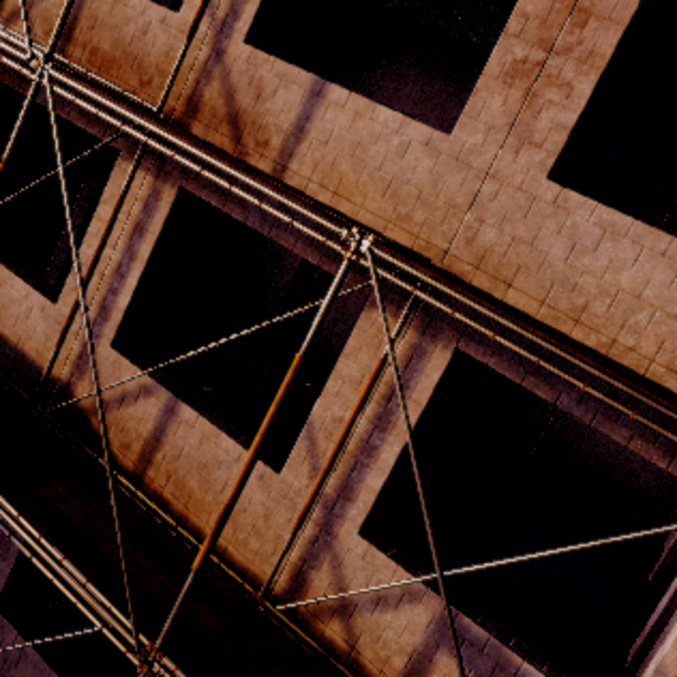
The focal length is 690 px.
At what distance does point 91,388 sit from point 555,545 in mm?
8585

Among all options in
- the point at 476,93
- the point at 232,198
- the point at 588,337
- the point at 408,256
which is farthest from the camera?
the point at 232,198

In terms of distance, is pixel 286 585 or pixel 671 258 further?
pixel 286 585

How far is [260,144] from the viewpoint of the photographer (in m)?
7.87

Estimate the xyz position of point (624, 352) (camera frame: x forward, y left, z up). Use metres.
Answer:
(5.86, -2.55, -0.13)

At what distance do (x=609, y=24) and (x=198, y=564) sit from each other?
19.6 ft

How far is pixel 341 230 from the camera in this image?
5.29 metres

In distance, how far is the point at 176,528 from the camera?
7.90 m

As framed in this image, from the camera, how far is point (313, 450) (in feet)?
24.2

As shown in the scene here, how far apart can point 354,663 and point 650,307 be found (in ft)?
15.1

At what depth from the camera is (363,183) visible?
721 centimetres

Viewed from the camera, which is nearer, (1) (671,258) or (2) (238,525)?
(1) (671,258)

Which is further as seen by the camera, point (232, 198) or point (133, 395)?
point (133, 395)

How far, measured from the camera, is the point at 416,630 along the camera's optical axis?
6.72 m

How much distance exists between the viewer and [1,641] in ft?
31.5

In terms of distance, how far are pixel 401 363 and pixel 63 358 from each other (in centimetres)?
478

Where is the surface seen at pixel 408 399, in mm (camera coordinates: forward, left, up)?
(6861, -724, -616)

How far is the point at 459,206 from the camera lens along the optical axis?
21.9 feet

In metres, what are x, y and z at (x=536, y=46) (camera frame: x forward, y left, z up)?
(6.36, -1.90, 2.77)

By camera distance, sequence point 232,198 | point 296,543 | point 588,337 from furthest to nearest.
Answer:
point 232,198 → point 296,543 → point 588,337

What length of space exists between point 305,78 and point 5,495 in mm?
5360

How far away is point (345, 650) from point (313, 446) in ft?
6.91

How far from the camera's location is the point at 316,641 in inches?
276
